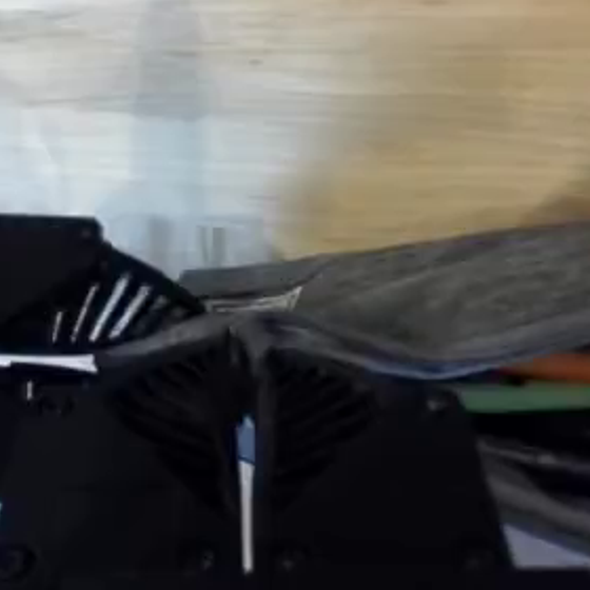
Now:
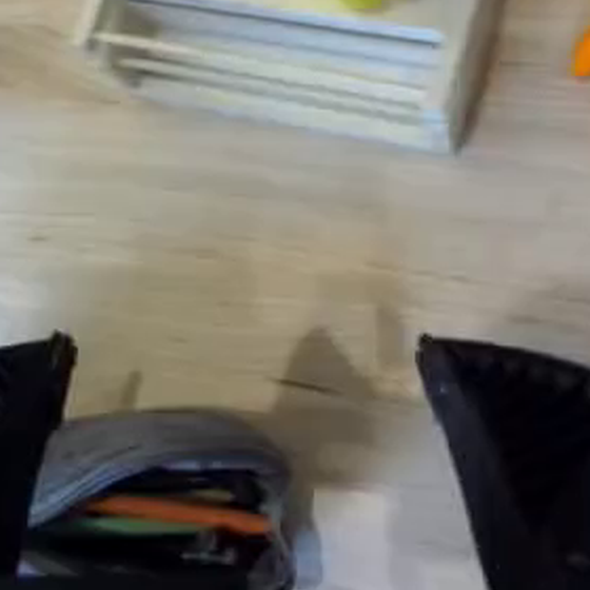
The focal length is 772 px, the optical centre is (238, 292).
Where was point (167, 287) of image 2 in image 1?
[582, 43]
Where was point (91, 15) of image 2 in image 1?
out of view
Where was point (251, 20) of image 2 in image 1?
out of view
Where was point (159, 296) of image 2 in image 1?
[567, 57]
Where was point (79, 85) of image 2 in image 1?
out of view
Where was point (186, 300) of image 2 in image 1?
out of view
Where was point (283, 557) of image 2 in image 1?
out of view
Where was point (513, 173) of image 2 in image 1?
out of view
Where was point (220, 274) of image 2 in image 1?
out of view
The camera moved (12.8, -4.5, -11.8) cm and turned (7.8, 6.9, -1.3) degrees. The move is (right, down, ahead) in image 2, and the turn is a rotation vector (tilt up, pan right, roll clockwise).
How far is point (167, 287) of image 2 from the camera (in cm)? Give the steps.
Same point in image 1: (582, 43)
Lens distortion: small
Without the rotation = (582, 43) rotated by (-7.8, -6.9, 1.3) degrees = (471, 169)
Disparity in x = 471 − 167 = 304 px
Pixels from centre = 471 − 238 = 233 px
Depth = (focal length × move right − pixels from centre × move ahead) / disparity = (772 × 12.8 − 233 × (-11.8)) / 304 = (9881.6 − (-2749.4)) / 304 = 12631 / 304 = 41.5 cm
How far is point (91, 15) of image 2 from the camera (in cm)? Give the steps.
Same point in image 1: out of view, so can't triangulate
Depth ≈ 38.1 cm
